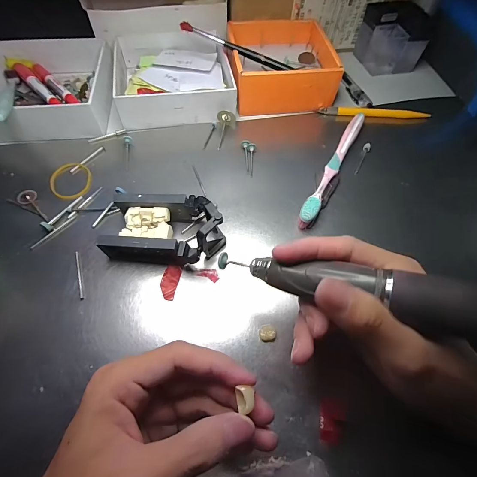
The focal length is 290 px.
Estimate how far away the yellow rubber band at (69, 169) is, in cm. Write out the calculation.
Edges: (49, 181), (92, 181)
True size parallel to the image plane ≈ 4.3 cm
Apparent size = 92 − 49 = 43 px
Depth = focal length × true size ÷ apparent size = 290 × 4.3 ÷ 43 = 29.0 cm
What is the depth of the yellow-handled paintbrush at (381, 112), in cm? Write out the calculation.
Edges: (318, 110), (431, 115)
True size parallel to the image plane ≈ 13.8 cm
Apparent size = √((431 − 318)² + (115 − 110)²) = 113 px
Depth = focal length × true size ÷ apparent size = 290 × 13.8 ÷ 113 = 35.4 cm
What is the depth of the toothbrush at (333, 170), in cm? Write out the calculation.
Edges: (358, 113), (301, 229)
True size parallel to the image plane ≈ 13.3 cm
Apparent size = √((358 − 301)² + (229 − 113)²) = 129 px
Depth = focal length × true size ÷ apparent size = 290 × 13.3 ÷ 129 = 29.9 cm
